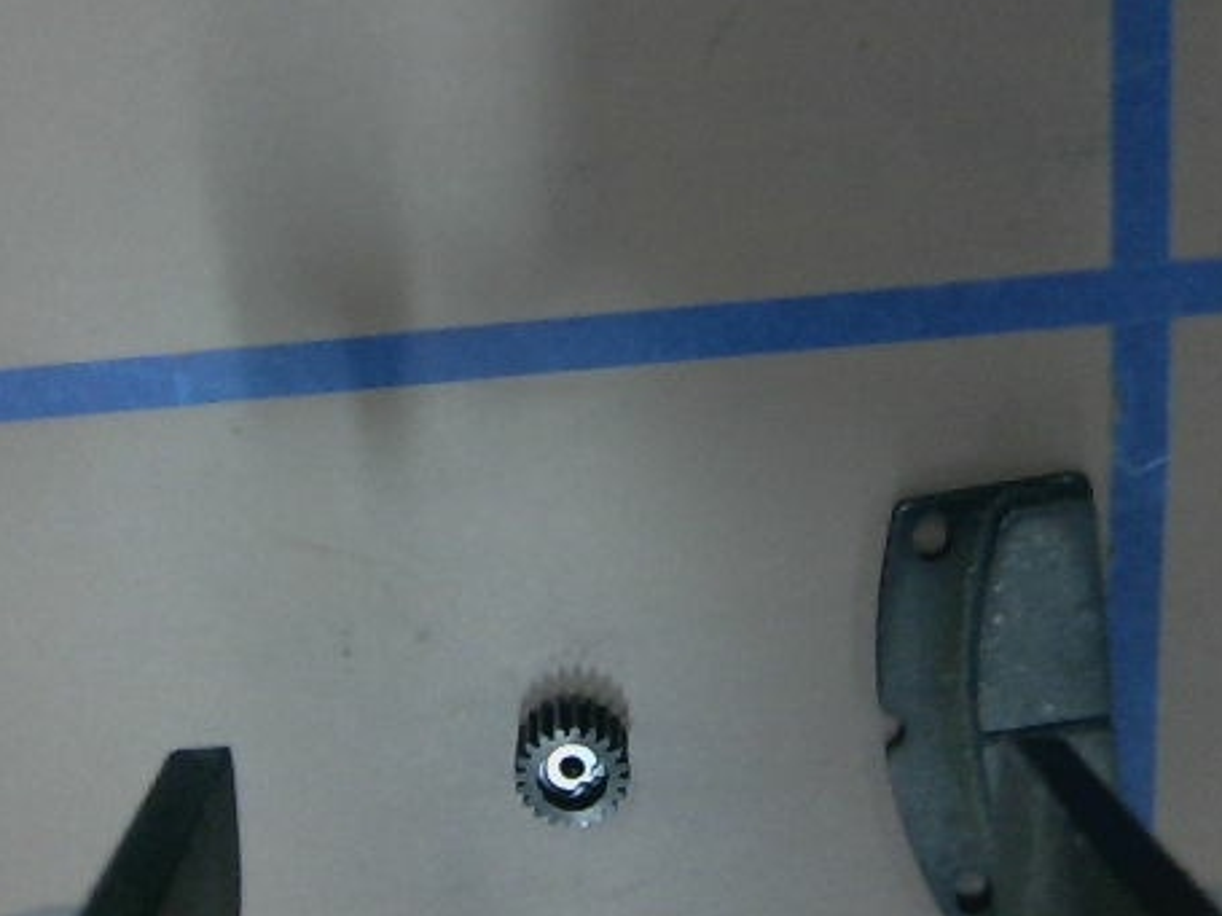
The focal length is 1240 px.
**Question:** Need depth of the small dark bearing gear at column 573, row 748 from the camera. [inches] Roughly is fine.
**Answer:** 9 inches

